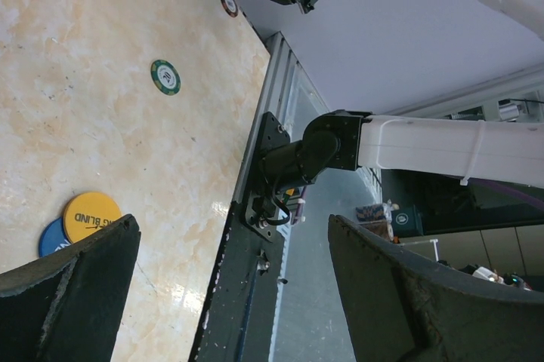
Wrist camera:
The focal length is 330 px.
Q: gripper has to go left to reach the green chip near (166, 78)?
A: Yes.
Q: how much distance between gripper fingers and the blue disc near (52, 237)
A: About 15.2 centimeters from the blue disc near (52, 237).
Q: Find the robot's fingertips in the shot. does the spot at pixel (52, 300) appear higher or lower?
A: The spot at pixel (52, 300) is lower in the shot.
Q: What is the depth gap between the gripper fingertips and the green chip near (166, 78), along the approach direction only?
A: Roughly 23.4 centimeters ahead of the tips.
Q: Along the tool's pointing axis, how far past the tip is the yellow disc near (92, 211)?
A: Close to 6.3 centimeters.
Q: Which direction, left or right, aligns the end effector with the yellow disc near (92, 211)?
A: Left, as far as I can tell.
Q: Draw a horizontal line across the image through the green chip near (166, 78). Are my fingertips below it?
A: Yes.
